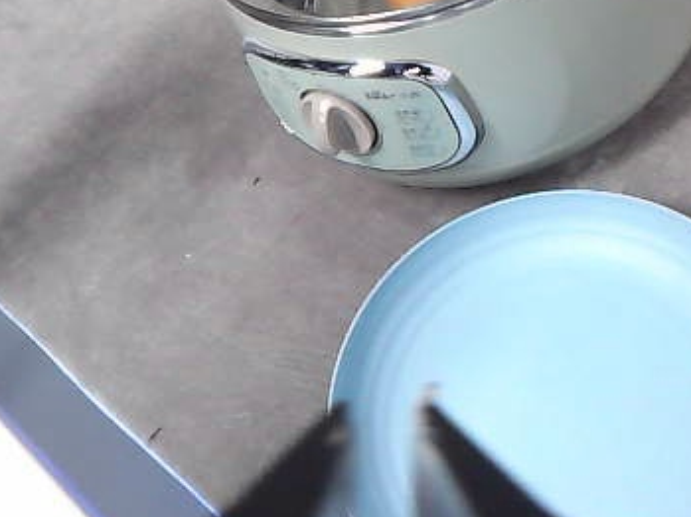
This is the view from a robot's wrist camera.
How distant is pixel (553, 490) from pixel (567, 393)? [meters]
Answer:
0.043m
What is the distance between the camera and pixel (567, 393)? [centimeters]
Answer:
39.1cm
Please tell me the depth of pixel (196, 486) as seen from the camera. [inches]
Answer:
17.6in
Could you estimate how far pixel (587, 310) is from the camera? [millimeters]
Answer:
406mm
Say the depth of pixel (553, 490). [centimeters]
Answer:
37.3cm
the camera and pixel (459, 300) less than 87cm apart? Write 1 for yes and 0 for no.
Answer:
1
